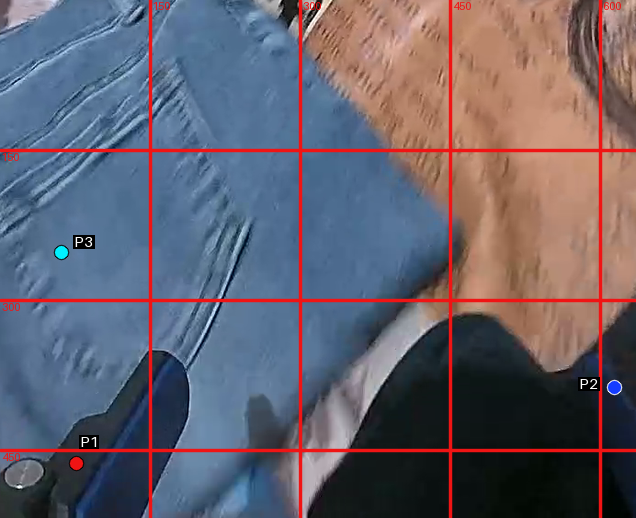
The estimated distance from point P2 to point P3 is 9 inches.
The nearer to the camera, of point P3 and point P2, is point P2.
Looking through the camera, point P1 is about 3 inches away.
